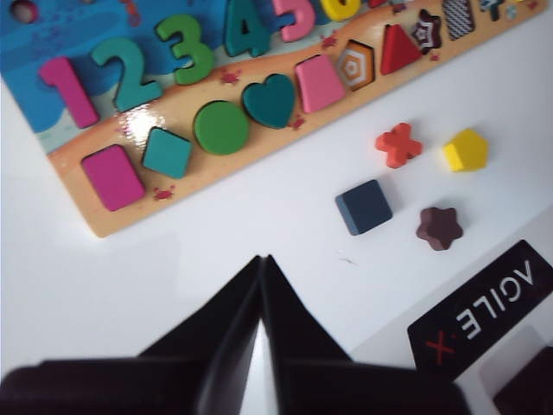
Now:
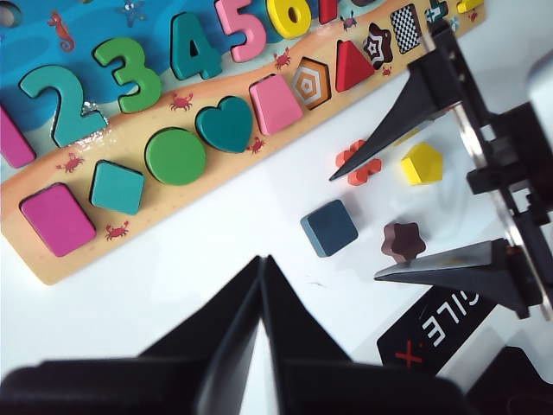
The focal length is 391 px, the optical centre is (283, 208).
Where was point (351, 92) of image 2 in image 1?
[396, 76]
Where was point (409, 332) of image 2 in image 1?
[442, 323]
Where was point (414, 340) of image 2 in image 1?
[446, 331]
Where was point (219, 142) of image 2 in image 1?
[261, 117]
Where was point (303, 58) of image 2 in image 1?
[350, 40]
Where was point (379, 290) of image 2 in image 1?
[411, 272]
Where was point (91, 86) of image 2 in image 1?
[151, 58]
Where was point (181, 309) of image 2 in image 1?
[217, 269]
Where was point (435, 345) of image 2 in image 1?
[469, 338]
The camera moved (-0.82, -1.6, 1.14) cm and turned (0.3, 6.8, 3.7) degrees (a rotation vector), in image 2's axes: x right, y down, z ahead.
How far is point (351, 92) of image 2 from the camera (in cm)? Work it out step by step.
Same point in image 1: (396, 76)
Lens distortion: small
With the camera's turn undone = (396, 76) rotated by (-0.3, -6.8, -3.7) degrees = (339, 76)
Disparity in y = 76 − 92 = -16 px
Pixels from centre = 76 − 208 = -132 px
Depth = (focal length × move down − pixels from centre × move ahead) ÷ disparity = (391 × (-1.6) − (-132) × 1.14) ÷ (-16) = (-625.6 − (-150.48)) ÷ (-16) = -475.12 ÷ (-16) = 29.7 cm
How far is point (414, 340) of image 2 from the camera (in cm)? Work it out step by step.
Same point in image 1: (446, 331)
Lens distortion: small
With the camera's turn undone = (446, 331) rotated by (-0.3, -6.8, -3.7) degrees = (401, 319)
Disparity in y = 319 − 340 = -21 px
Pixels from centre = 319 − 208 = 111 px
Depth = (focal length × move down − pixels from centre × move ahead) ÷ disparity = (391 × (-1.6) − 111 × 1.14) ÷ (-21) = (-625.6 − 126.54) ÷ (-21) = -752.14 ÷ (-21) = 35.8 cm
